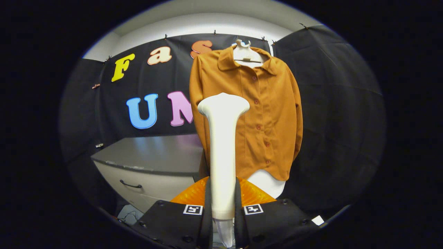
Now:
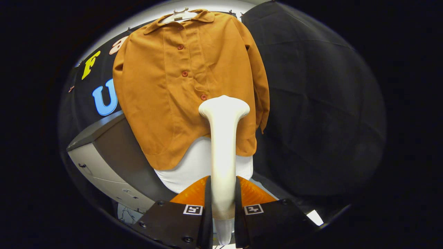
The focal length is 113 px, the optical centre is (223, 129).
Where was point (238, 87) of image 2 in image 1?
[287, 136]
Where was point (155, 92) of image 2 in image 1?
[236, 135]
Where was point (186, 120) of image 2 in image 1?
[253, 157]
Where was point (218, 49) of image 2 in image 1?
[280, 106]
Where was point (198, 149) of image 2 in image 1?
[255, 176]
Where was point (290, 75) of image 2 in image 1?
[314, 117]
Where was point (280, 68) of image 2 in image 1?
[306, 109]
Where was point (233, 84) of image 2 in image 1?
[285, 134]
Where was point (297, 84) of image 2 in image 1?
[318, 124]
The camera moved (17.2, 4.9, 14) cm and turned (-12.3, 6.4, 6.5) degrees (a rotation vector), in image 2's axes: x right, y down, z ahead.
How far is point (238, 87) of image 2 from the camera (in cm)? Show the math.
Same point in image 1: (287, 136)
Lens distortion: too large to triangulate
Depth by eye ≈ 29.1 cm
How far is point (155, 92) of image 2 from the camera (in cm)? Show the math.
Same point in image 1: (236, 135)
Lens distortion: too large to triangulate
Depth by eye ≈ 24.0 cm
